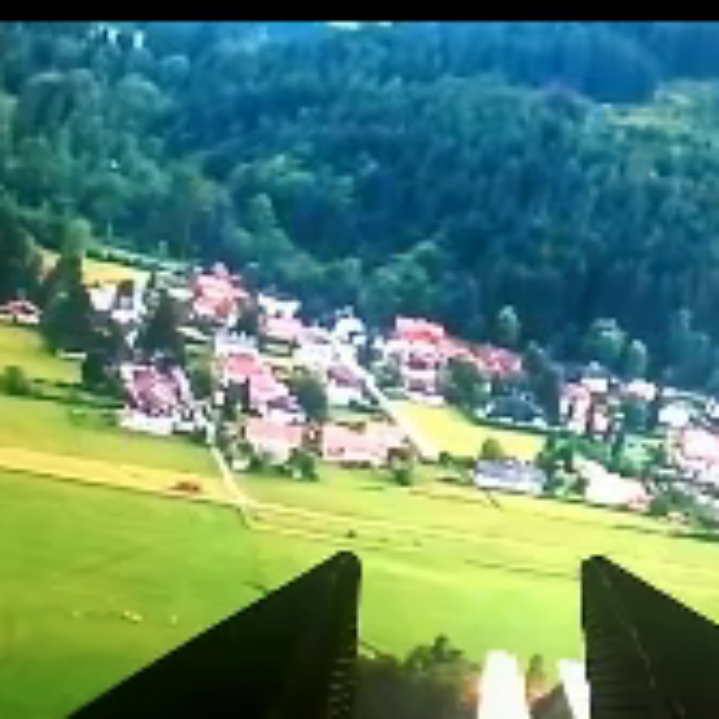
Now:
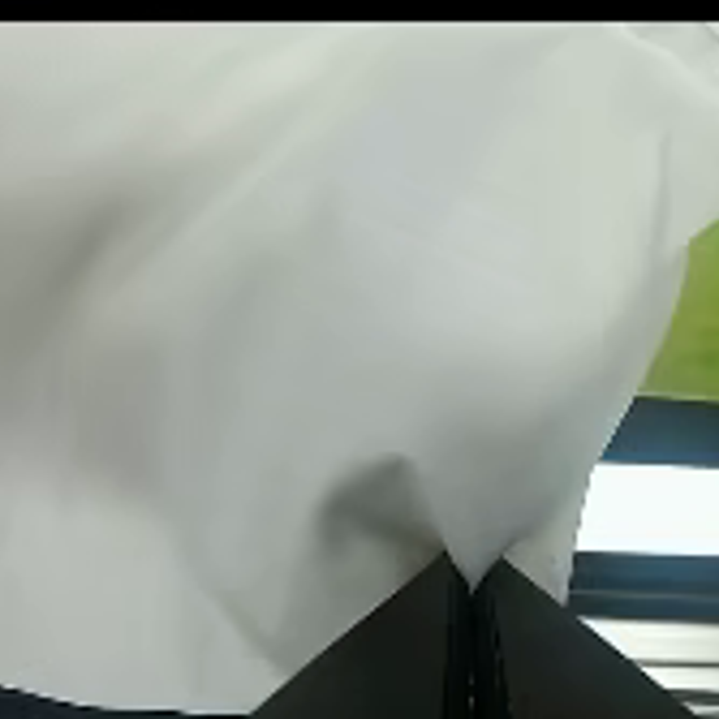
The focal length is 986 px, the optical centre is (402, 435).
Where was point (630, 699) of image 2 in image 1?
on the gripper
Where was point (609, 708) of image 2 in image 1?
on the gripper
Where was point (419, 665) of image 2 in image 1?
on the gripper
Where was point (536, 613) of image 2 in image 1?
on the gripper
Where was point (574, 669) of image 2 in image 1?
on the gripper
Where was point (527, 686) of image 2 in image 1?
on the gripper
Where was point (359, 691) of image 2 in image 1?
on the gripper
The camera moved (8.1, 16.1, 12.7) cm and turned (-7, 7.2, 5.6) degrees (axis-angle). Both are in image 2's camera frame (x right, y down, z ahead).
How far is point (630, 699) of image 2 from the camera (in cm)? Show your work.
Match in image 1: it moves with the camera, so can't triangulate
Depth by eye ≈ 11.0 cm
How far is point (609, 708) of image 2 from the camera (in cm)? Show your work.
Match in image 1: it moves with the camera, so can't triangulate
Depth by eye ≈ 10.7 cm
